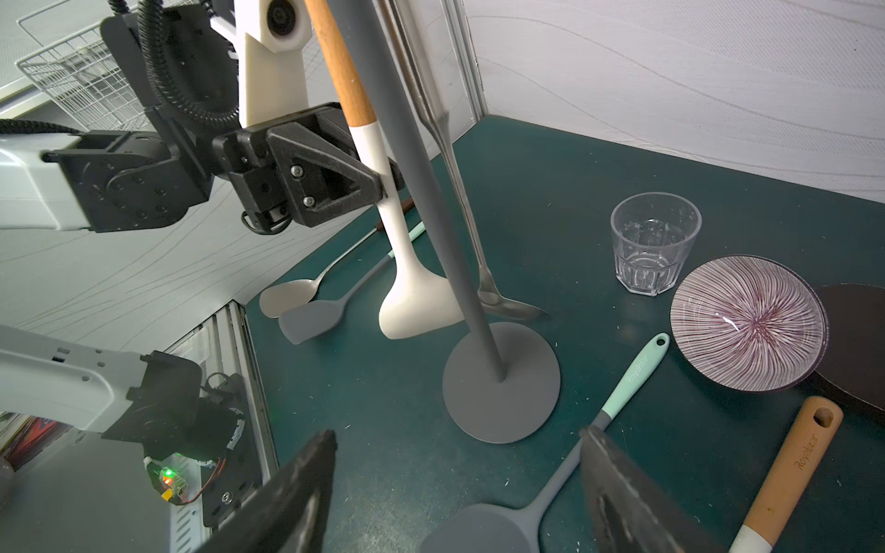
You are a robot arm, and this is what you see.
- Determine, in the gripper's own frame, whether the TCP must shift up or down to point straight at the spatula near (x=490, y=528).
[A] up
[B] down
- B
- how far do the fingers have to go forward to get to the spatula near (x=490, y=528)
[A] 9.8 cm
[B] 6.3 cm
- A
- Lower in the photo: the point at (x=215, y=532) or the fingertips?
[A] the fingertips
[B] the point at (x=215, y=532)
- B
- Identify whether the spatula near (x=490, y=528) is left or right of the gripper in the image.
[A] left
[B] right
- B
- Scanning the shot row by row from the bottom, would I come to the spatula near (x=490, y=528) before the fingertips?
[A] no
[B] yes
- B
